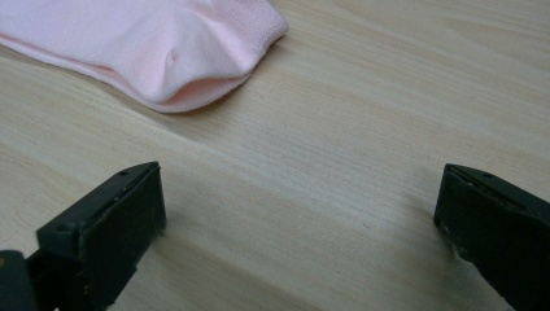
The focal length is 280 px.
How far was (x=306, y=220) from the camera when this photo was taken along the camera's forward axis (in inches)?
3.84

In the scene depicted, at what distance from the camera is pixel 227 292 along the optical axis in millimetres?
87

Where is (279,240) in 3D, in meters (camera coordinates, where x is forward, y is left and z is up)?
(0.095, -0.002, -0.029)

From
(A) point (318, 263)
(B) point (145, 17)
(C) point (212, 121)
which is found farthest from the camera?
(B) point (145, 17)

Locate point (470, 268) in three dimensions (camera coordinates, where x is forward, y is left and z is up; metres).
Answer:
(0.091, -0.063, -0.037)

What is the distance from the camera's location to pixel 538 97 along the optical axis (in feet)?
0.398

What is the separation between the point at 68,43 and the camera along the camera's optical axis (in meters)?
0.136

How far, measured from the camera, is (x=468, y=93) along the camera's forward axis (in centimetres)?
12.2

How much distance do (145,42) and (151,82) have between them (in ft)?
0.084

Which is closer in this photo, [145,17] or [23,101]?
[23,101]

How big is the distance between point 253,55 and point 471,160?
0.099 m

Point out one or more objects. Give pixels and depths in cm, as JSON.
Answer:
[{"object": "sock", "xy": [161, 44], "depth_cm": 12.7}]

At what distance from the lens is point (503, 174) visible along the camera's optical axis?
4.13 inches

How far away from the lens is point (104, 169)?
10.6cm

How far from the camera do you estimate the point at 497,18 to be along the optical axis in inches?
5.69

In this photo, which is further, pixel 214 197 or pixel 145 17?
pixel 145 17

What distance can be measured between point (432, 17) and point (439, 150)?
0.081 meters

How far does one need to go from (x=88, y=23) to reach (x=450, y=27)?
7.25 inches
